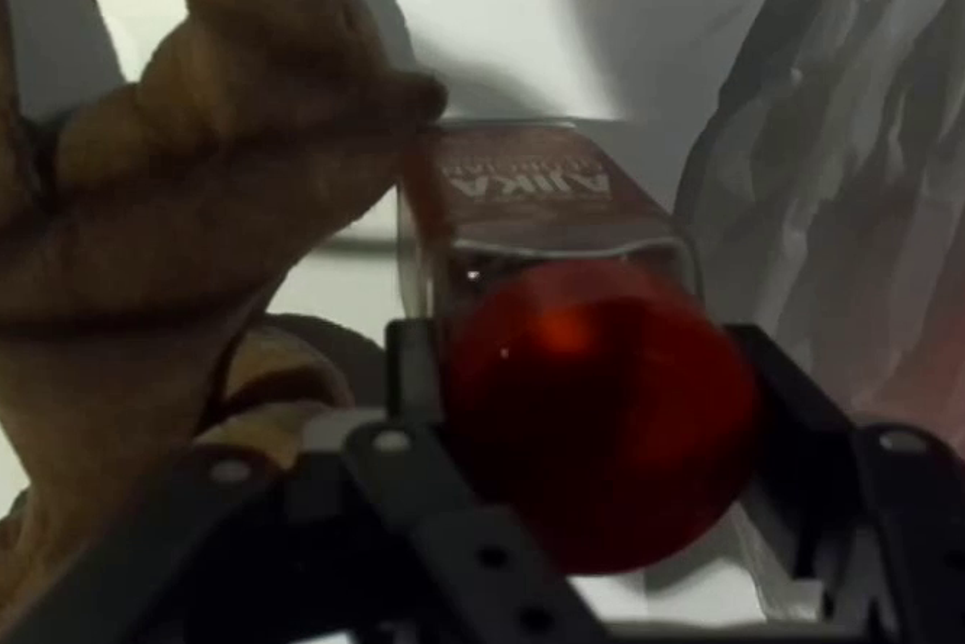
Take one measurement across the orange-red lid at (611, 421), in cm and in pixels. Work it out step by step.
Physical size ≈ 4.4 cm
Edges: (486, 296), (713, 523)
Size in the image = sqrt((713 - 486)^2 + (523 - 296)^2) = 321 px
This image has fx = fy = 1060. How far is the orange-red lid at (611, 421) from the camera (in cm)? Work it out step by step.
Depth = focal length * physical size / size in the image = 1060 * 4.4 / 321 = 14.5 cm
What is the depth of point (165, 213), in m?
0.196
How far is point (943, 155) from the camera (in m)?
0.190
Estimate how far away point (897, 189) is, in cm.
19.7
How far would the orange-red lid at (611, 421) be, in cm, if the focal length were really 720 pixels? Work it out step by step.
Depth = focal length * physical size / size in the image = 720 * 4.4 / 321 = 9.9 cm
